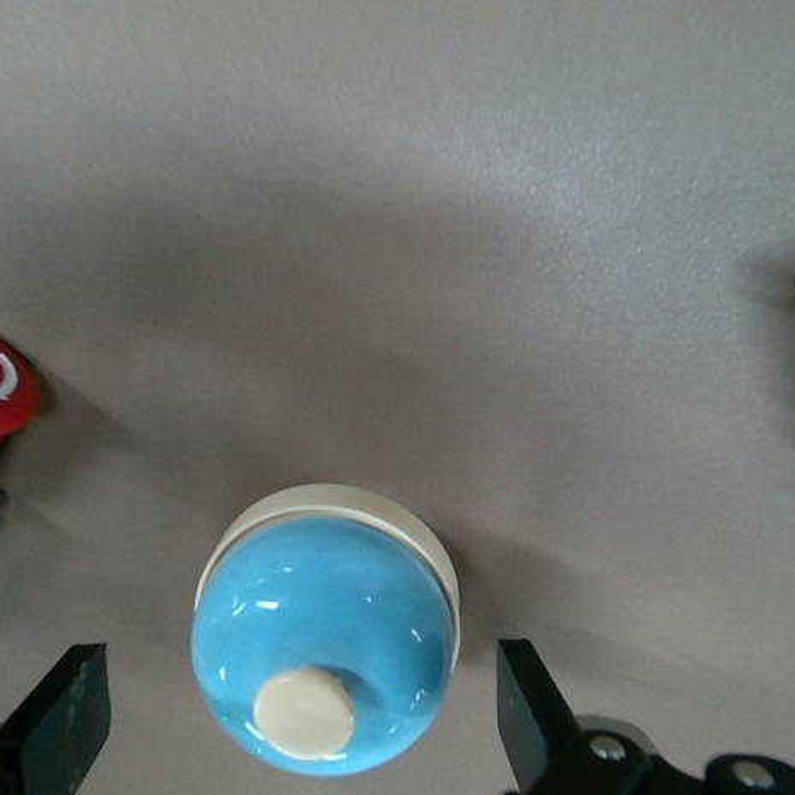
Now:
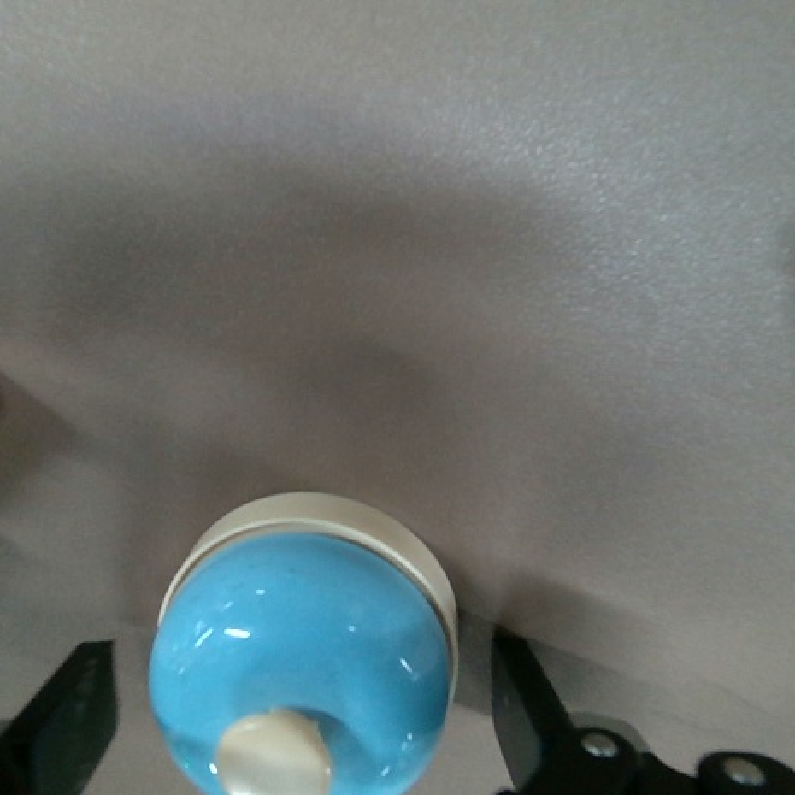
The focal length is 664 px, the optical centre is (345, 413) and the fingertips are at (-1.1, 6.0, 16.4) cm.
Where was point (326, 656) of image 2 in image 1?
[347, 622]
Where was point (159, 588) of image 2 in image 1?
[196, 568]
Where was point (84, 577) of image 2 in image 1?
[126, 558]
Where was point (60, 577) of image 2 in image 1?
[104, 558]
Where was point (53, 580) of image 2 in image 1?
[98, 561]
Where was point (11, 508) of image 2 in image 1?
[60, 497]
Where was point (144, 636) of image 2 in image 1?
[178, 613]
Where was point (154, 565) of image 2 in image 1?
[191, 547]
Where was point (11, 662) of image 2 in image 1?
[55, 635]
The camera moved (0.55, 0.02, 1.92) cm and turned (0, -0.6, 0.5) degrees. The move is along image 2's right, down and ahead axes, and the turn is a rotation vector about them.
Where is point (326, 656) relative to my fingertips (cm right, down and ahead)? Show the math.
Same point in image 1: (347, 622)
Lens distortion: small
Without the rotation = (347, 622) rotated by (0, 0.6, -0.5) degrees = (356, 622)
Parallax in y = 622 − 656 = -34 px
Pixels from centre = 622 − 413 = 209 px
Depth = (focal length × move down − pixels from centre × move ahead) / parallax = (664 × 0.02 − 209 × 1.92) / (-34) = (13.28 − 401.28) / (-34) = -388 / (-34) = 11.4 cm
Right of the camera = (x − centre x) × depth / focal length = (326 − 345) × 11.4 / 664 = -0.3 cm
Down from the camera = (y − centre y) × depth / focal length = (656 − 413) × 11.4 / 664 = 4.2 cm
Offset = (right, down, depth) − fingertips = (-0.3, 4.2, 11.4) − (-1.1, 6.0, 16.4) = (0.8, -1.8, -5.0) cm
Between the fingers? no
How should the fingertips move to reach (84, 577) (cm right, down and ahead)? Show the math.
Same point in image 1: (126, 558)
Lens distortion: small
Without the rotation = (126, 558) rotated by (0, 0.6, -0.5) degrees = (135, 559)
Parallax in x = 135 − 84 = 51 px
Pixels from centre = 135 − 345 = -210 px
Depth = (focal length × move right − pixels from centre × move ahead) / parallax = (664 × 0.55 − (-210) × 1.92) / 51 = (365.2 − (-403.2)) / 51 = 768.4 / 51 = 15.1 cm
Right of the camera = (x − centre x) × depth / focal length = (84 − 345) × 15.1 / 664 = -5.9 cm
Down from the camera = (y − centre y) × depth / focal length = (577 − 413) × 15.1 / 664 = 3.7 cm
Offset = (right, down, depth) − fingertips = (-5.9, 3.7, 15.1) − (-1.1, 6.0, 16.4) = (-4.8, -2.3, -1.3) cm
Between the fingers? no
